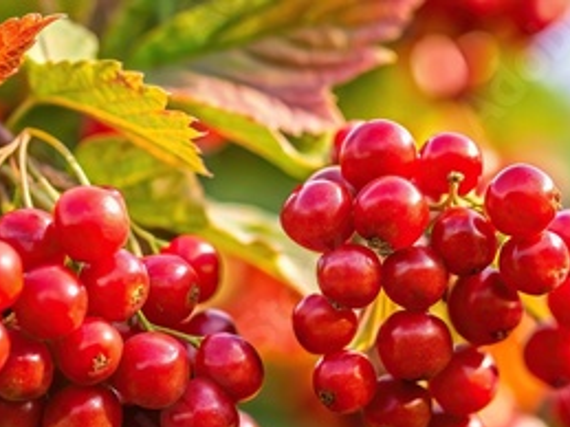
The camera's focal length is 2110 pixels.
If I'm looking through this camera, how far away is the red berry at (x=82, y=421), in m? 0.26
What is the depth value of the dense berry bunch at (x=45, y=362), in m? 0.26
